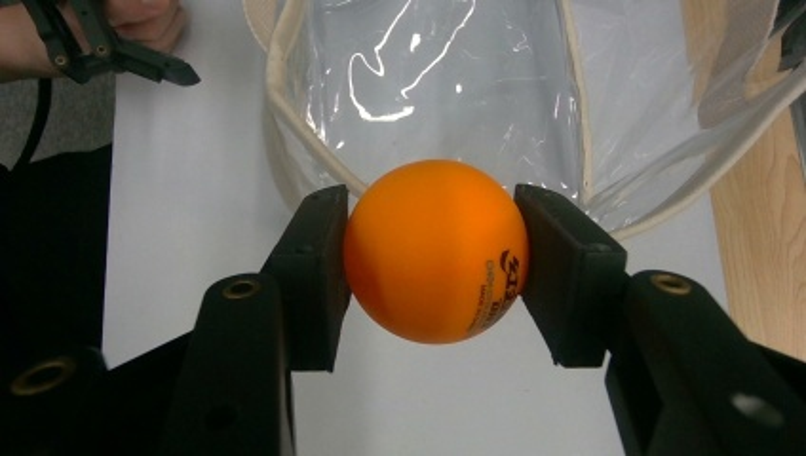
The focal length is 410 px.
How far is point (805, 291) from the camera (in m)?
0.345
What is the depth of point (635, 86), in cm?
35.3
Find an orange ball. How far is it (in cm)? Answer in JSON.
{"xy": [434, 236], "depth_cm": 8.5}
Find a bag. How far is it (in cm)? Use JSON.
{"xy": [603, 99], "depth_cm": 35.0}
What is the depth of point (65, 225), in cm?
45.0
